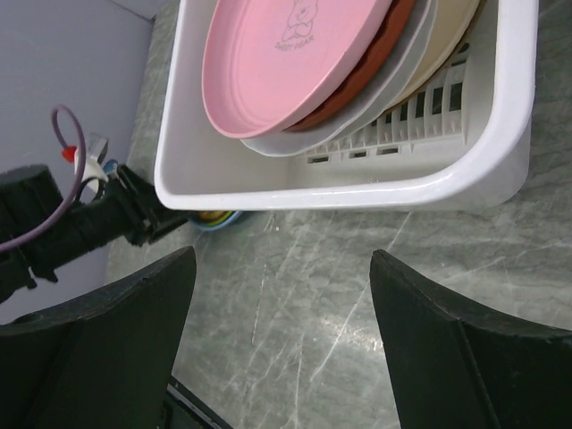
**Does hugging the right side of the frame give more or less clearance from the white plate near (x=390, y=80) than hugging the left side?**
less

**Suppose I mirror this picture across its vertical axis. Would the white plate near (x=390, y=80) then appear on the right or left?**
left

